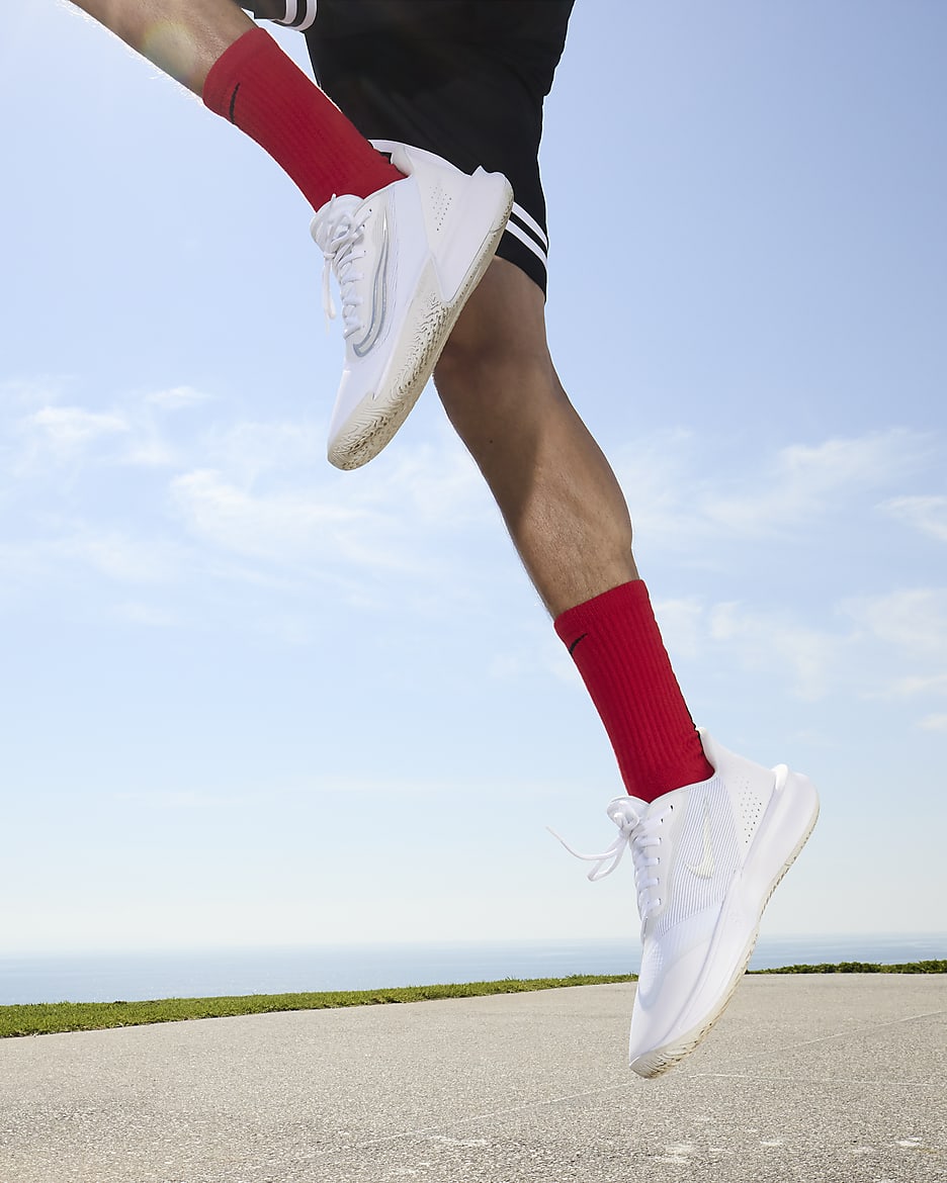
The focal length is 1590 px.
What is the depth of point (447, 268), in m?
1.277
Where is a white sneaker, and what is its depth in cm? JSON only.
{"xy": [702, 892], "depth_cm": 134.5}
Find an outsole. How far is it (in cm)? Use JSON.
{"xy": [701, 1030], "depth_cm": 129.6}
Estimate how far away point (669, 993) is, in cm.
130.5
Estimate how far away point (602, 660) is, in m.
1.396
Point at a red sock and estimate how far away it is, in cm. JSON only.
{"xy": [635, 691], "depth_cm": 140.0}
